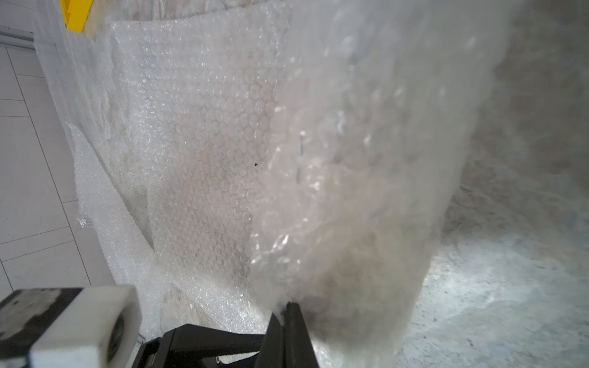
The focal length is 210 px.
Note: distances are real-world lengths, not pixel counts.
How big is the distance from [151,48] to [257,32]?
148 mm

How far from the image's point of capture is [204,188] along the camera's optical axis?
220mm

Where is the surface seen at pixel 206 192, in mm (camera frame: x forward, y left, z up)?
(220, 85, 1)

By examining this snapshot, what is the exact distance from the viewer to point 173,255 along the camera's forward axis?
12.03 inches

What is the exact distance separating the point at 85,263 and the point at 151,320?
0.318 metres

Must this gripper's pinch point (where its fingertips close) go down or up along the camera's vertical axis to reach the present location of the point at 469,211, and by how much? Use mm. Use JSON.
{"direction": "up", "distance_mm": 43}

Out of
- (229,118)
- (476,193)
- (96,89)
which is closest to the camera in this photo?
(476,193)

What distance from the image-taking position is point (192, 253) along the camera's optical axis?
0.889 ft

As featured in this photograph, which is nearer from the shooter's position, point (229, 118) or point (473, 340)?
point (473, 340)

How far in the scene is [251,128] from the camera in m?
0.164

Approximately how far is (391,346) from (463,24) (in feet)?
0.538

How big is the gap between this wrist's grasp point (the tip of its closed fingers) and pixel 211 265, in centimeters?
18.1

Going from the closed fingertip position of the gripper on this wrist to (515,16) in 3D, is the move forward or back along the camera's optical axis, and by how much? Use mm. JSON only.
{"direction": "back", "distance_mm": 18}

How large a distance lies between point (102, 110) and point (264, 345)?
43.8cm

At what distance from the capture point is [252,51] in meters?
0.146

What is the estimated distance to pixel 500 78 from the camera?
83mm

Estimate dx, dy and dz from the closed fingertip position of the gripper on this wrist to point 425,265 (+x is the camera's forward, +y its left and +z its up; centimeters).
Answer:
(2.0, -7.8, 1.3)

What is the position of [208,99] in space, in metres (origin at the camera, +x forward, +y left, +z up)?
(0.185, 0.070, 0.078)

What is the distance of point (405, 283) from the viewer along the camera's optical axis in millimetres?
121

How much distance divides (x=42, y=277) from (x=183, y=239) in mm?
570

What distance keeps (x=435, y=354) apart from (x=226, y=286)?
198 millimetres

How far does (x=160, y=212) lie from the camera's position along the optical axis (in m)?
0.299

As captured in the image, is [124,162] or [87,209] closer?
[124,162]

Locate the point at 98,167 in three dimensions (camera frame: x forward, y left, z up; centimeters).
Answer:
(40.9, 37.3, 4.9)

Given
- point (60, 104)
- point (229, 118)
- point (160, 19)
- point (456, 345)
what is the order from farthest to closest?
1. point (60, 104)
2. point (160, 19)
3. point (229, 118)
4. point (456, 345)

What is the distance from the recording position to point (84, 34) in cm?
31.3
